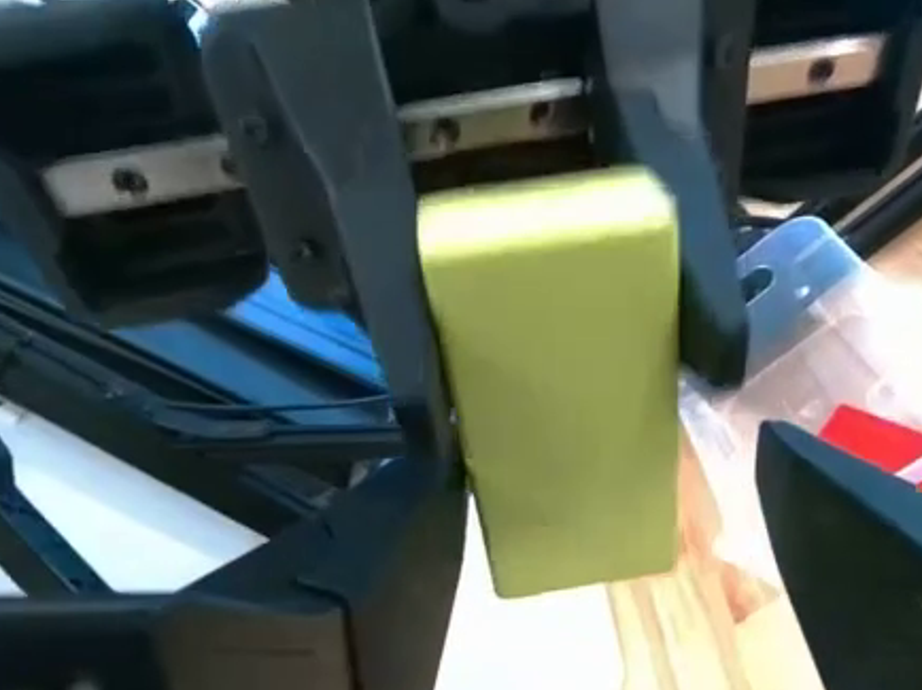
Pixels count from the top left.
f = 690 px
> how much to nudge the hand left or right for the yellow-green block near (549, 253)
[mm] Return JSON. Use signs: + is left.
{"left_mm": 11}
